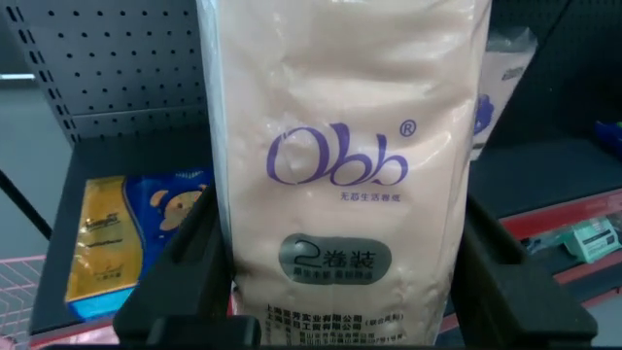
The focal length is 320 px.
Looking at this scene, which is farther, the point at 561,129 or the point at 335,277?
the point at 561,129

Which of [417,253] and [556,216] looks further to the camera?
[556,216]

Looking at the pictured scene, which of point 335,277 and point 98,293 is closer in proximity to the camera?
point 335,277

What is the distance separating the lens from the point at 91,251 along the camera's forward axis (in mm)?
295

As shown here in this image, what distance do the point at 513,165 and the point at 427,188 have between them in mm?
591

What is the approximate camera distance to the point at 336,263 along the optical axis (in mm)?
92

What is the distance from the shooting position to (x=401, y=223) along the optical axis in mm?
89

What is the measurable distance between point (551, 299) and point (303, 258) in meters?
0.062

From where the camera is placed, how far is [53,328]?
29.3cm

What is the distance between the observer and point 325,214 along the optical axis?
0.290ft

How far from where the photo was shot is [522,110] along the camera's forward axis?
726mm

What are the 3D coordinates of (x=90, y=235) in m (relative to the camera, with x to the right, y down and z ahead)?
(-0.209, 0.052, 0.306)

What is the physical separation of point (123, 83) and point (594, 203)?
0.782 m

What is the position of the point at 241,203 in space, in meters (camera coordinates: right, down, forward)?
(-0.019, 0.006, 0.089)

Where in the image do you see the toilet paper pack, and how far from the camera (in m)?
(344, 165), 0.084 m

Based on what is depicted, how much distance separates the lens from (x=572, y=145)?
25.65 inches

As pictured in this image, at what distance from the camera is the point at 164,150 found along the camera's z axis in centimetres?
49.5

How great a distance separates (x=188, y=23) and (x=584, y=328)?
0.503 m
